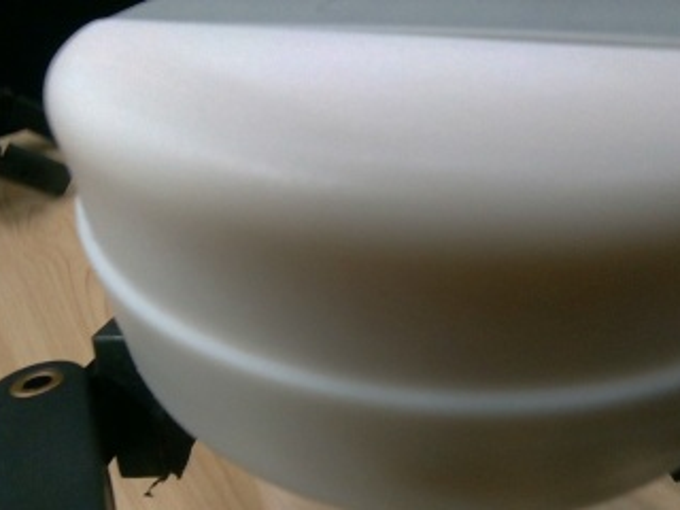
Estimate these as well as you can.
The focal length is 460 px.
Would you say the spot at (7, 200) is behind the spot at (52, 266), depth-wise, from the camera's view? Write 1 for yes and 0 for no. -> 1
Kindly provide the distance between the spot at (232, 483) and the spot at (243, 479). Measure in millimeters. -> 4 mm
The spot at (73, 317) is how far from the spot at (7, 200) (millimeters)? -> 158 mm
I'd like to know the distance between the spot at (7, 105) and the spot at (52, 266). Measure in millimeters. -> 182 mm
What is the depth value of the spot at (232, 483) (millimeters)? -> 159 mm
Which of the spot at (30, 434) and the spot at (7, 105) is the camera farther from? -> the spot at (7, 105)
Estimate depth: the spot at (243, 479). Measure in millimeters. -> 159 mm
